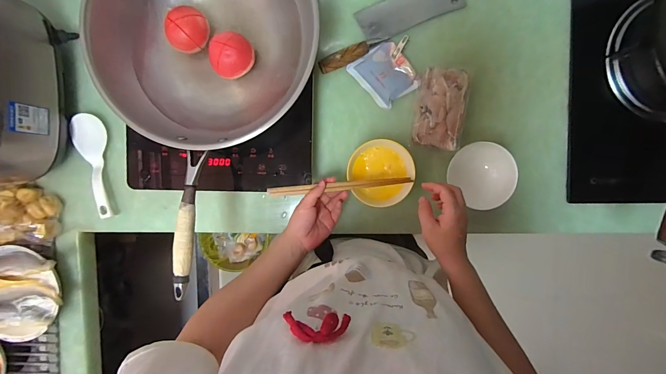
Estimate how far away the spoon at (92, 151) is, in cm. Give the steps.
Edge pixels: (83, 113), (109, 217)
True span across the view ≈ 20.2 cm
Apparent span = √((109 − 83)² + (217 − 113)²) = 107 px
Focal length ≈ 320 px
Distance from the camera = focal length × true span / apparent span = 320 × 20.2 / 107 = 60.4 cm
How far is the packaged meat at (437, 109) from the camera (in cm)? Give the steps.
Edge pixels: (447, 68), (433, 147)
True span across the view ≈ 14.2 cm
Apparent span = √((447 − 433)² + (147 − 68)²) = 80 px
Distance from the camera = focal length × true span / apparent span = 320 × 14.2 / 80 = 56.8 cm
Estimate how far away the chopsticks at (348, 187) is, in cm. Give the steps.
Edge pixels: (267, 192), (413, 180)
True span across the view ≈ 24.7 cm
Apparent span = √((413 − 267)² + (192 − 180)²) = 146 px
Distance from the camera = focal length × true span / apparent span = 320 × 24.7 / 146 = 54.1 cm
